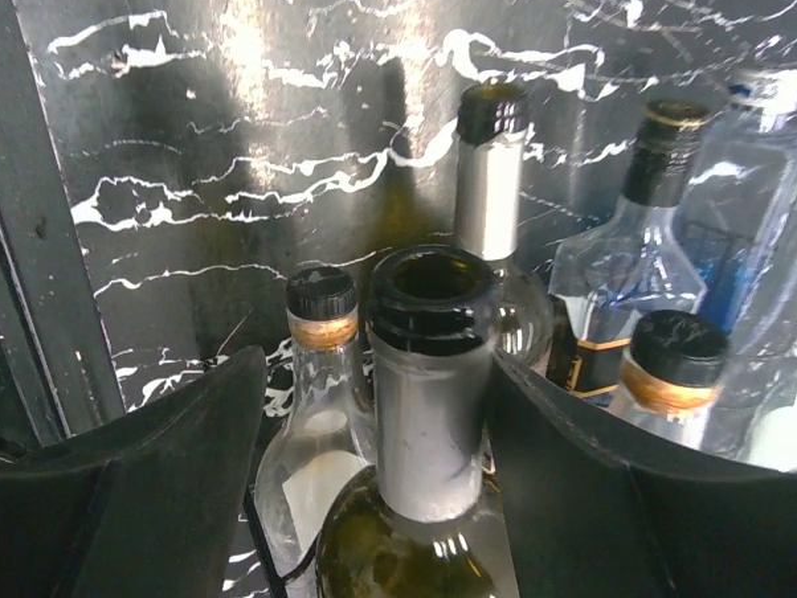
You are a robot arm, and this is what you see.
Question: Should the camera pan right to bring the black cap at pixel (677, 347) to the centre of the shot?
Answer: yes

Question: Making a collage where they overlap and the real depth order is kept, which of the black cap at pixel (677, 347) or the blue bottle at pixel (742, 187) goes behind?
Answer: the blue bottle

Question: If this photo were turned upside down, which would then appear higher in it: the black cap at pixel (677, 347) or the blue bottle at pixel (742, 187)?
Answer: the black cap

